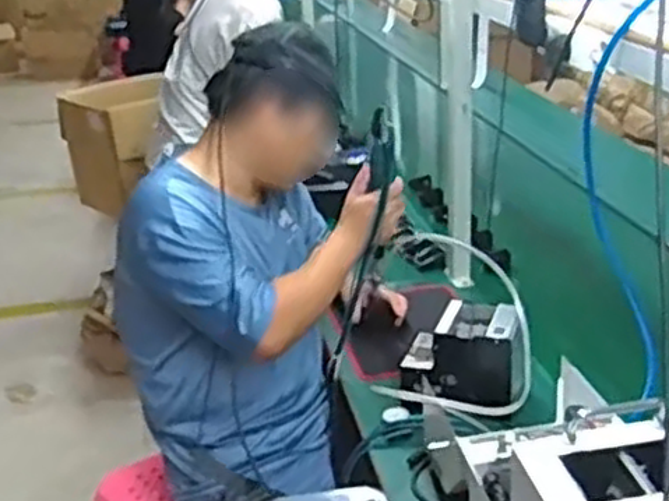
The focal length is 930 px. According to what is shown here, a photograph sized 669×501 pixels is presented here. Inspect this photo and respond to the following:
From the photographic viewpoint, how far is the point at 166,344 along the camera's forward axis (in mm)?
1825

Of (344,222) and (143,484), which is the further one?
(143,484)

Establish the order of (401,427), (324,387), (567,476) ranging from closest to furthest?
(567,476), (401,427), (324,387)

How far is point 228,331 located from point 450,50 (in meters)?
0.84

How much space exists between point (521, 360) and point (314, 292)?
407mm

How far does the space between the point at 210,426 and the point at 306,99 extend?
0.65 m

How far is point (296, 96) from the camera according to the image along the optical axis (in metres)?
1.78

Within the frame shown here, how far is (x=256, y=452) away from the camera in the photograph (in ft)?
5.91

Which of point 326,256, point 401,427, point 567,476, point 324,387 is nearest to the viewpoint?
point 567,476

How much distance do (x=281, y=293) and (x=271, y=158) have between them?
30.0 centimetres

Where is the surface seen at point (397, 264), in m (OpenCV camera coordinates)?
(0.156, 0.037, 2.234)

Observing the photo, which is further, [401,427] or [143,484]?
[143,484]

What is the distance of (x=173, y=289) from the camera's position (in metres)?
1.68

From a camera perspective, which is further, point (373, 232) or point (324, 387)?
point (324, 387)

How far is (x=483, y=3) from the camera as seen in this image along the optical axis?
190.4 cm

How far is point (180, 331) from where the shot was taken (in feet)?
5.93

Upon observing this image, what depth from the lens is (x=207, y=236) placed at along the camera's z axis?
1698 millimetres

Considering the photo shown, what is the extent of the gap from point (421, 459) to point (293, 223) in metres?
0.73

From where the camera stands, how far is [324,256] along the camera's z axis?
1.74m

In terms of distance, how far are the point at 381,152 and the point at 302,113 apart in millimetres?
184

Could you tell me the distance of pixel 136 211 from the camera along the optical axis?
1771 millimetres

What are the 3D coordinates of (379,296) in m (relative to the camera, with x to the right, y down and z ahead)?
(0.100, 0.102, 1.999)

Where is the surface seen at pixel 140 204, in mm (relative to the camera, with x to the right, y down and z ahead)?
(-347, -79, 1772)
